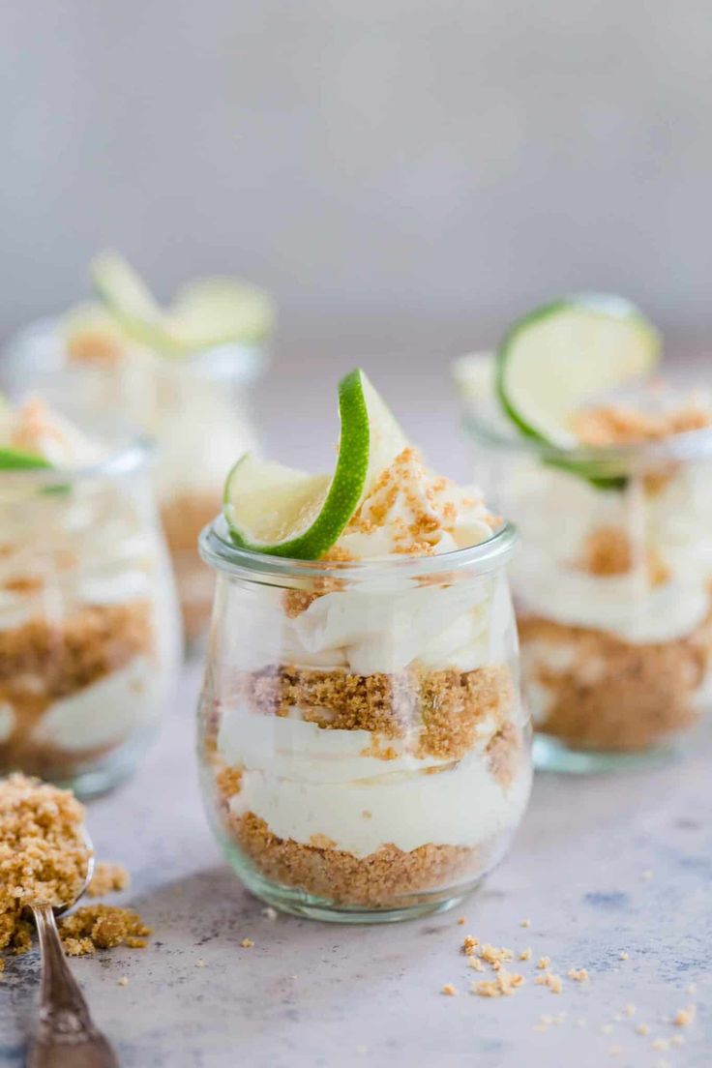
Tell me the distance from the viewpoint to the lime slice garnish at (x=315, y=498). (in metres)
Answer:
Depth: 0.431 metres.
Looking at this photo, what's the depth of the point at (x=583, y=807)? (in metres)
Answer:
0.498 metres, roughly.
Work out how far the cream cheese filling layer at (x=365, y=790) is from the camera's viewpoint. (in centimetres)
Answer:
I'd estimate 42.1 centimetres.
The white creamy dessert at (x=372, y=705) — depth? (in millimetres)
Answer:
418 millimetres from the camera.
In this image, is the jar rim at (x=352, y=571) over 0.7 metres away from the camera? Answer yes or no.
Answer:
no
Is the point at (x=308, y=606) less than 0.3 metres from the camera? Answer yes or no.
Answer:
no
